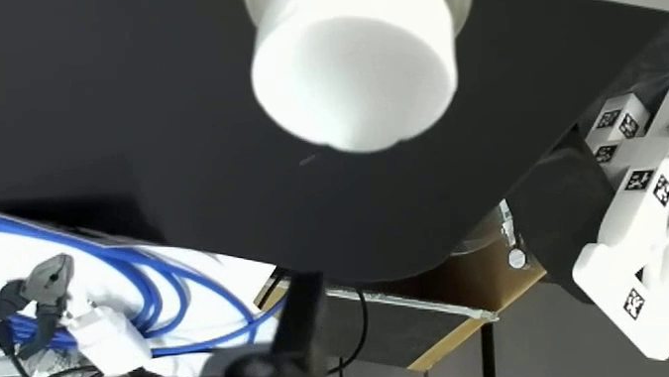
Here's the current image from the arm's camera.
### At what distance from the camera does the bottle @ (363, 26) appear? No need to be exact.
The depth is 5 inches.

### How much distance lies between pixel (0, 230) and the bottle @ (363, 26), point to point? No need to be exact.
16 inches

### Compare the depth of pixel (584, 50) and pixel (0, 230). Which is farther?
Pixel (0, 230), I'd say.

